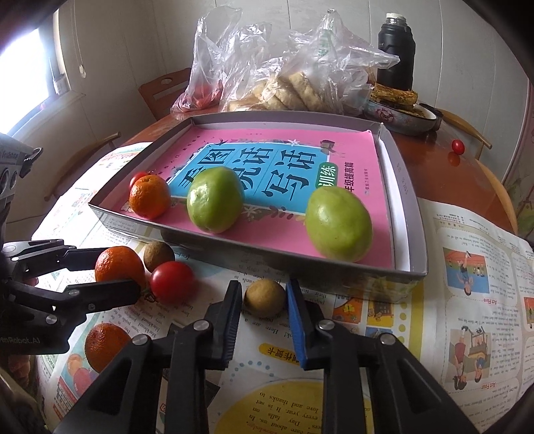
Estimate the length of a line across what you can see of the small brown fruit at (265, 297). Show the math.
Real span ~ 2.4 cm
Opposite edges: (265, 278), (265, 319)
Apparent span = 319 - 278 = 41 px
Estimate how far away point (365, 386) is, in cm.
8.3
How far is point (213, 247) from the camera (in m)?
0.122
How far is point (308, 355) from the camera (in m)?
0.067
